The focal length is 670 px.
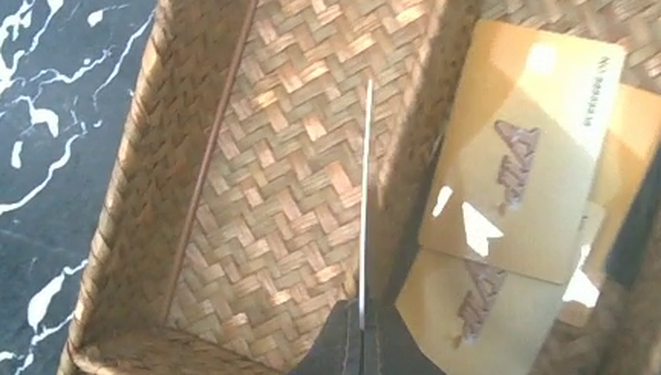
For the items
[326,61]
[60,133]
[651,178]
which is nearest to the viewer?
[651,178]

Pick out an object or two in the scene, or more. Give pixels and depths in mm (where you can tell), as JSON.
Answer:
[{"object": "thin card", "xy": [364, 192]}, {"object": "wicker tray", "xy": [245, 161], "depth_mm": 264}]

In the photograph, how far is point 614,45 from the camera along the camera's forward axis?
22.7 centimetres

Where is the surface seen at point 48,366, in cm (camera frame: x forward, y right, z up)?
(28.5, -12.0, -7.7)

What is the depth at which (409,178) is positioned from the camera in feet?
0.724

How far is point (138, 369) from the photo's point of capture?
8.44 inches

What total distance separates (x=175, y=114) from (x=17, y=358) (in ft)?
0.458

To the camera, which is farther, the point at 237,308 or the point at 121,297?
the point at 237,308

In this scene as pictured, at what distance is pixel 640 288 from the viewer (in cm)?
20.8

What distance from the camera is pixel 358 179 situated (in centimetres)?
25.2

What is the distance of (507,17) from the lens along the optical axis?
0.788 feet

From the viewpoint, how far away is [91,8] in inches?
11.39

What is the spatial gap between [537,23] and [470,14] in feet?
0.084

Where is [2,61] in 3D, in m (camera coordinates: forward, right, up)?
(0.300, -0.142, 0.054)

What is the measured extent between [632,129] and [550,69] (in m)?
0.035

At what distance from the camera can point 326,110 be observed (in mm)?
257

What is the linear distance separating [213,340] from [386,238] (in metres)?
0.093

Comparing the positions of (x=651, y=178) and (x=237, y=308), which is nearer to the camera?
(x=651, y=178)
